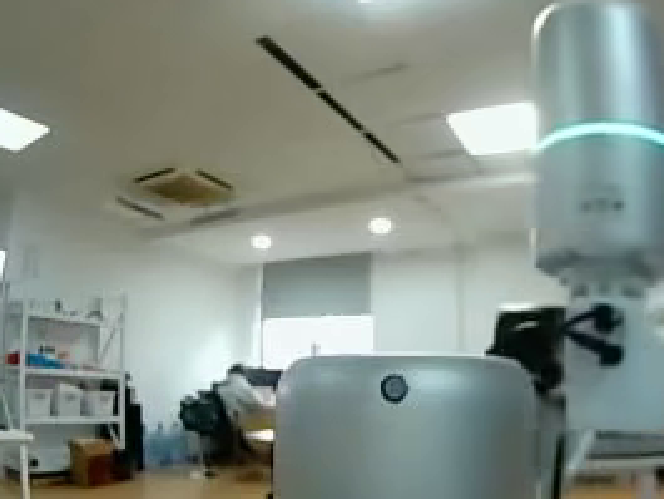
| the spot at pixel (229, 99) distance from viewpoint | 318 cm |
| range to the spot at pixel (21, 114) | 312 cm |
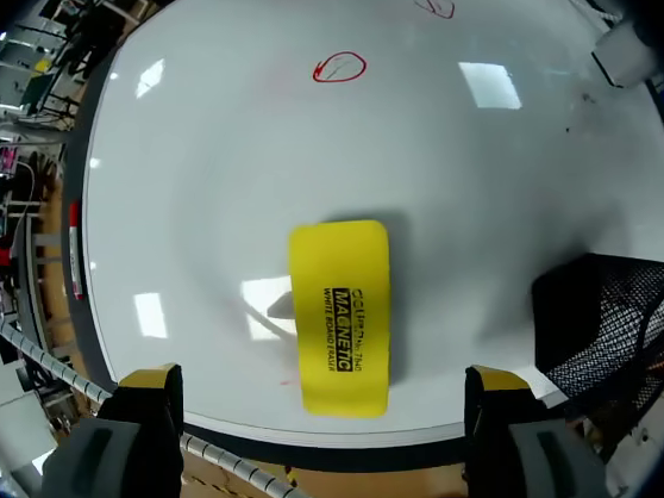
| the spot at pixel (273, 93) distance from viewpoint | 15 cm |
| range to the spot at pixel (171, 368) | 8 cm |
